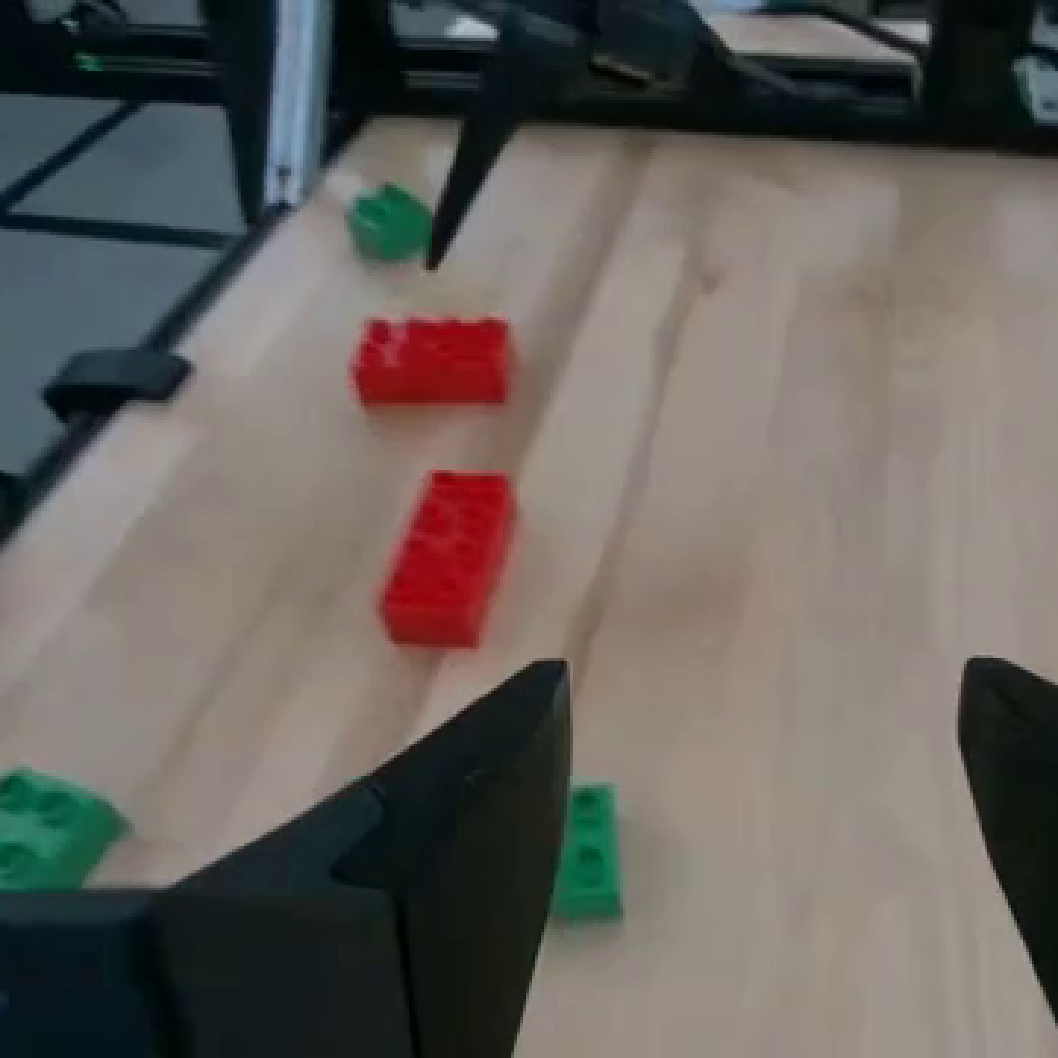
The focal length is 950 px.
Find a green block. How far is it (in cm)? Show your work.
Location: (586, 897)
Opposite edges: (587, 786), (587, 918)
Apparent size = 918 - 786 = 132 px
Physical size ≈ 3.4 cm
Distance = focal length * physical size / apparent size = 950 * 3.4 / 132 = 24.5 cm
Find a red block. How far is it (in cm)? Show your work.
Location: (448, 562)
Opposite edges: (421, 642), (477, 475)
Apparent size = sqrt((477 - 421)^2 + (642 - 475)^2) = 176 px
Physical size ≈ 6.3 cm
Distance = focal length * physical size / apparent size = 950 * 6.3 / 176 = 34.0 cm
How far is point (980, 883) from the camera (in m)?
0.261
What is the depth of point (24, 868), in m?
0.252
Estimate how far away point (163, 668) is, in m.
0.316
